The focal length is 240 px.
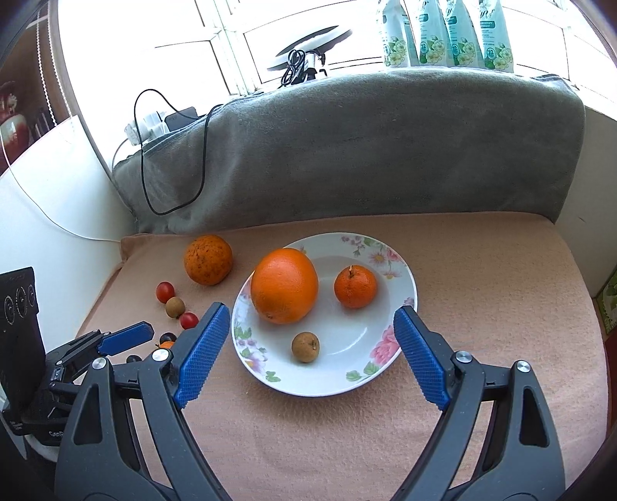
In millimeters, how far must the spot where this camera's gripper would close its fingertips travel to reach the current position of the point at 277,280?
77

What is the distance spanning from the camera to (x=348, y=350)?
0.626ft

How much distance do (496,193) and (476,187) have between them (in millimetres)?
32

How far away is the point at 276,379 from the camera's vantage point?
0.548 feet

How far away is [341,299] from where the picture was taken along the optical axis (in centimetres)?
21.5

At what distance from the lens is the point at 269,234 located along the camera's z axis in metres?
0.342

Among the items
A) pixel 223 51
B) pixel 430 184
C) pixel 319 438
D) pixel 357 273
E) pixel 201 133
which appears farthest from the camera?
pixel 223 51

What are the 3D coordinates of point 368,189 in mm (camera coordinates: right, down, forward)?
(69, -65, 272)

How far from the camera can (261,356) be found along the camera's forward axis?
192 millimetres

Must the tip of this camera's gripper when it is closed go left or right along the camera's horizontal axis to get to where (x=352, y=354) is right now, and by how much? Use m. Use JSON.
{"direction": "right", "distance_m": 0.034}

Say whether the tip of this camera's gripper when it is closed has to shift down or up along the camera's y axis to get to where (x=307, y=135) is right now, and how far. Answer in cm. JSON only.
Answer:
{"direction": "up", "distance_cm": 15.1}

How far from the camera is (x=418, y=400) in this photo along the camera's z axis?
0.466ft

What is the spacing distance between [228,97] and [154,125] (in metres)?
0.685

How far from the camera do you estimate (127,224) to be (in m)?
0.455

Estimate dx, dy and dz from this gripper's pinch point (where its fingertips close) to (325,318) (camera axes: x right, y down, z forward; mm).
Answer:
(13, 37, 97)

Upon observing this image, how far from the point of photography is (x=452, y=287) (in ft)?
0.675

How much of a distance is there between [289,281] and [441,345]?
0.466 feet

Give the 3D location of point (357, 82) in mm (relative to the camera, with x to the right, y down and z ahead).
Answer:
(46, -157, 191)

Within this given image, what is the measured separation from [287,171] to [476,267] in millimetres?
239

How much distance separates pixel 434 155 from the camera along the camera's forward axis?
0.716 feet

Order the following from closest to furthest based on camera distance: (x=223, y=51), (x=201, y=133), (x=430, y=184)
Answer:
(x=430, y=184)
(x=201, y=133)
(x=223, y=51)

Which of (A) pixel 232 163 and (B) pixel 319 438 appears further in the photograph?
(A) pixel 232 163

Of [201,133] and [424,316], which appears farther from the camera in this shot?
[201,133]

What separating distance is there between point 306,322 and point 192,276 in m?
0.170

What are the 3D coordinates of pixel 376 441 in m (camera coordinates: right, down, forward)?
(0.049, 0.149, 0.127)

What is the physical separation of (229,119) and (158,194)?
21.4 centimetres

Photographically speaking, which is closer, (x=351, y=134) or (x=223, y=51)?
(x=351, y=134)
